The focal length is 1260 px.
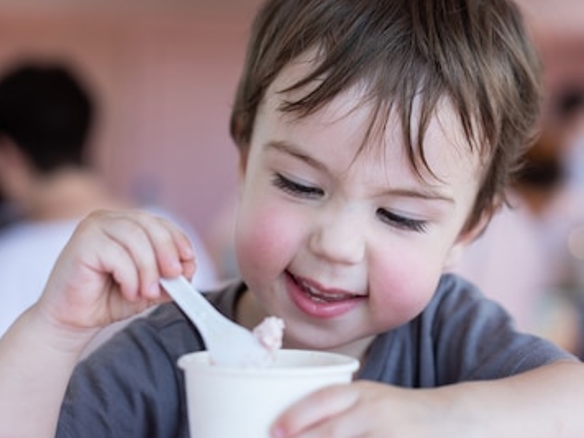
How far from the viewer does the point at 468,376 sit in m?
1.05

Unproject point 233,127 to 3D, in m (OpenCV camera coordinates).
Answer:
(-0.05, -0.08, 1.15)

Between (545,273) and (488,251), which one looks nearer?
(488,251)

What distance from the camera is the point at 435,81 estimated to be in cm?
98

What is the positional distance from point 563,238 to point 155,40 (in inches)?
160

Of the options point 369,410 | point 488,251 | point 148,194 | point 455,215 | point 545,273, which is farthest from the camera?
point 148,194

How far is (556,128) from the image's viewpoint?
6634mm

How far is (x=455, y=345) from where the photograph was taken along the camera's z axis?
3.60 feet

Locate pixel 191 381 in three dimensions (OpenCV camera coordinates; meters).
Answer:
(-0.06, 0.10, 0.74)

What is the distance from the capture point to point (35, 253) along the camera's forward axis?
2.44 m

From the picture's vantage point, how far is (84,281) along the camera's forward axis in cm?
89

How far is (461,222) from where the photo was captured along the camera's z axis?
1069 millimetres

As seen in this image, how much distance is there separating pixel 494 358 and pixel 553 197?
11.4 ft

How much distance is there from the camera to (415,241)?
3.23 ft

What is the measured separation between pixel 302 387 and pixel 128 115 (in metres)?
7.17

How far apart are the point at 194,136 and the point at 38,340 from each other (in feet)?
22.2

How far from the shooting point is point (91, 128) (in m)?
2.81

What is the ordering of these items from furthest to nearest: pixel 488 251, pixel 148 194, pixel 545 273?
pixel 148 194
pixel 545 273
pixel 488 251

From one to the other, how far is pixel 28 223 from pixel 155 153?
4.62 metres

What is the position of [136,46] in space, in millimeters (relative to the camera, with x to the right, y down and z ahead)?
(-940, -1045, 7674)

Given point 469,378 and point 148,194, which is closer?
point 469,378

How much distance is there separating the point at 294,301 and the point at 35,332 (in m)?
0.21
